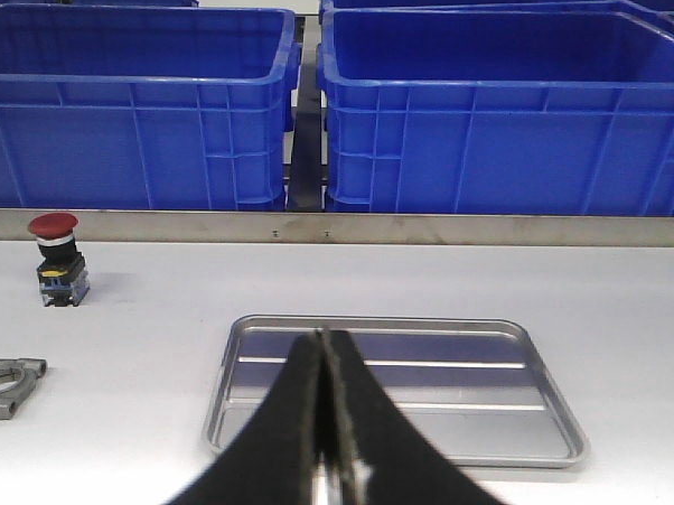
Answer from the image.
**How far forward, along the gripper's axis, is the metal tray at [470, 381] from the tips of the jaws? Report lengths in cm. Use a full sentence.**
Depth-wise, along the approach, the metal tray lies in front of the fingers by 23.9 cm.

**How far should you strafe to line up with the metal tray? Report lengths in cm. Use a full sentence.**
Laterally, the metal tray lies away from the gripper tips by 11.0 cm to the right.

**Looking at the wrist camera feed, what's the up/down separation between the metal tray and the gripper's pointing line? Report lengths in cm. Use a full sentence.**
In the gripper's frame, the metal tray's up/down displacement from the approach line is 17.7 cm down.

